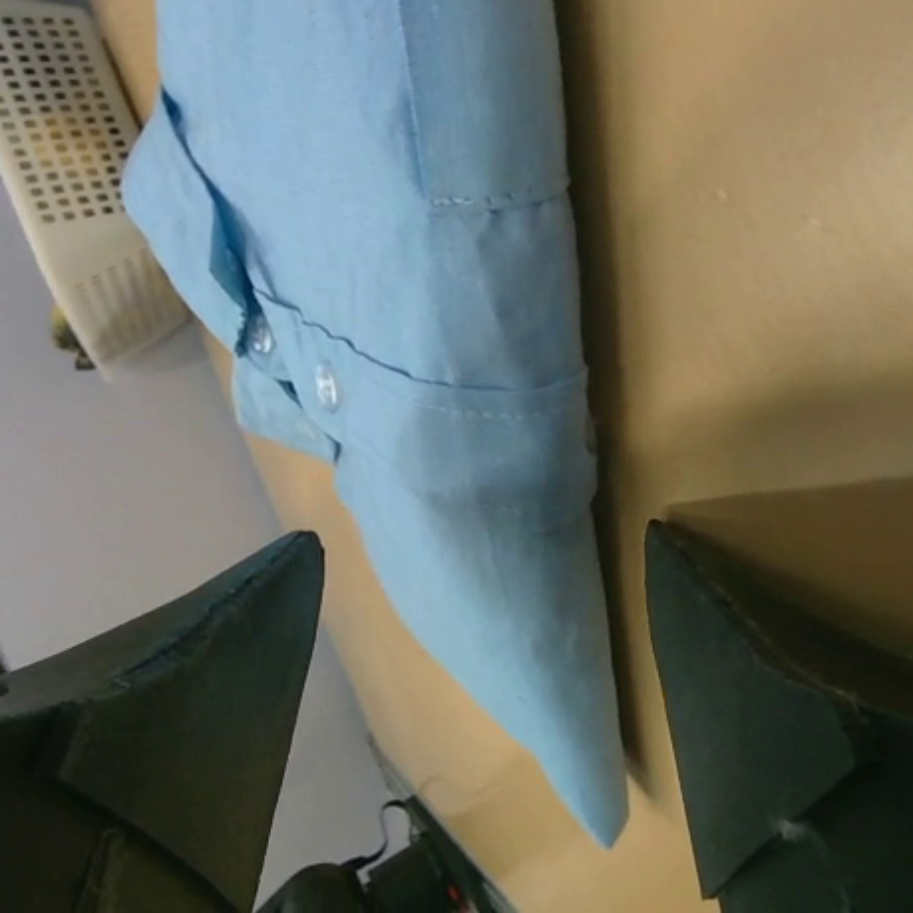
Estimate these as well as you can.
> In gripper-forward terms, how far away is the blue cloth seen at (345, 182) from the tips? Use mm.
47 millimeters
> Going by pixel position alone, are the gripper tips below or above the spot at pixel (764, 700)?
above
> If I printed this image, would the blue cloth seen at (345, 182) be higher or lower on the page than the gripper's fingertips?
higher
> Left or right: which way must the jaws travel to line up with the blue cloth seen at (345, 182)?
left
